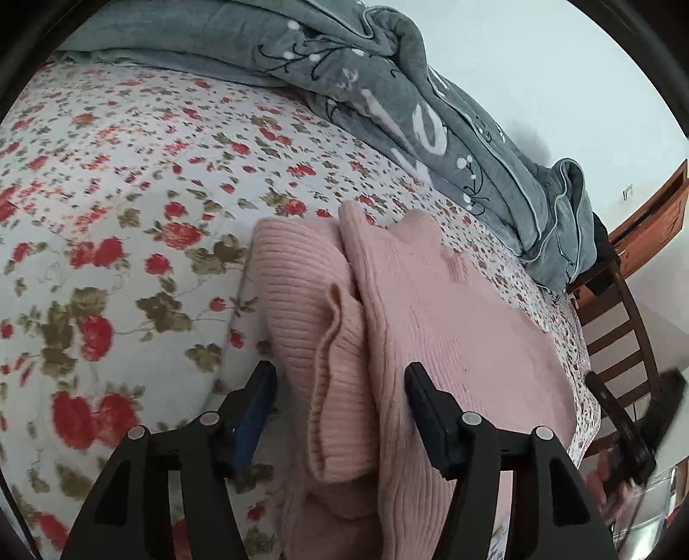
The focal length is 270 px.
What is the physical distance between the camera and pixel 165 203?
12.3 centimetres

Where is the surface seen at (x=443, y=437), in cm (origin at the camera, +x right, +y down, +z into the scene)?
(3.2, 4.2, 6.9)

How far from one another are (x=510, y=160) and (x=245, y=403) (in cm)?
61.7

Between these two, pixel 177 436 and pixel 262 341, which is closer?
pixel 177 436

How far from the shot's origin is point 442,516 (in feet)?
0.232

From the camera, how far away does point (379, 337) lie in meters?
0.103

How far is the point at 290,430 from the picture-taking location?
106 millimetres

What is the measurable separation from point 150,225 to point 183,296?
0.157 feet

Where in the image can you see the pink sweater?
[431,328]

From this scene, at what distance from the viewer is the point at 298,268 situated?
0.108m

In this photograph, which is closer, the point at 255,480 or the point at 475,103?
the point at 255,480

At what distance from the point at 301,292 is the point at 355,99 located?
1.133 ft

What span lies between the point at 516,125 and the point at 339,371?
3.132 ft

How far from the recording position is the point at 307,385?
0.304ft

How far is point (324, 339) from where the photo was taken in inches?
3.76

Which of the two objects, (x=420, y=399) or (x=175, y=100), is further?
(x=175, y=100)

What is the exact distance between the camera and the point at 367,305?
11.1 centimetres

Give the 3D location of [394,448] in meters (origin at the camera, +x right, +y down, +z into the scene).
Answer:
(0.019, 0.053, 0.083)
